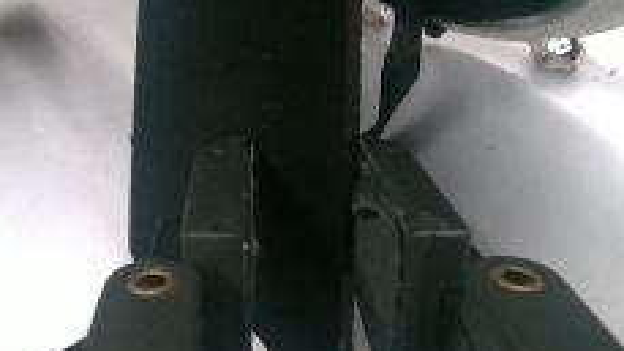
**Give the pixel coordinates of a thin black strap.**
[401, 53]

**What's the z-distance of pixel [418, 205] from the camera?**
about 7.8 cm

